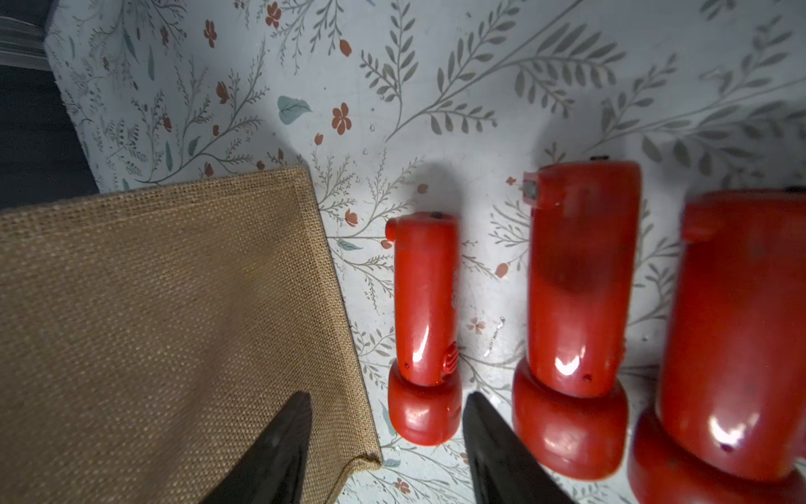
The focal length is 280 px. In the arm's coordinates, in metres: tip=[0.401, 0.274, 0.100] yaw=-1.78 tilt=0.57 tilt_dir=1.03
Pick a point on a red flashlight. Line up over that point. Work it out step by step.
Red flashlight: at (425, 305)
Where the gripper would land: (459, 317)
Gap right in the picture ≈ -0.015 m
Gap up in the picture ≈ 0.008 m
Picture right, in the arm's axes = (cos(yaw), sin(yaw)) = (cos(-1.78), sin(-1.78)) = (-0.208, -0.978)
Picture up, in the arm's axes = (-sin(yaw), cos(yaw)) = (0.978, -0.208)
Move = gap right * picture right + gap up * picture up = -0.015 * (-0.208, -0.978) + 0.008 * (0.978, -0.208) = (0.011, 0.013) m
Target = tip + move = (0.401, 0.274) + (0.011, 0.013) = (0.412, 0.287) m
Distance to move = sqrt(0.011^2 + 0.013^2) = 0.017 m
Lined up already (within 0.02 m)? 0.017 < 0.02, so yes
